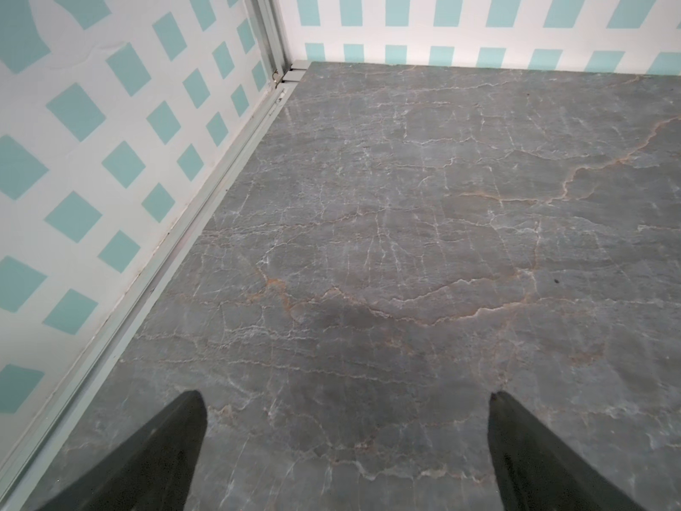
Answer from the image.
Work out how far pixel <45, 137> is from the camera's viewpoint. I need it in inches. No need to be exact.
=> 8 inches
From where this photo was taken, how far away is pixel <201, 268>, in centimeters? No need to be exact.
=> 24 centimeters
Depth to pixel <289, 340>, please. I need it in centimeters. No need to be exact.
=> 20 centimeters
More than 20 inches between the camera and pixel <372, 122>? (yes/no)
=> no
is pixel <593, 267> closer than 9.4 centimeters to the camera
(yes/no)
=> no
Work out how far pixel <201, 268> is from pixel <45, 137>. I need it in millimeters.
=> 140 millimeters
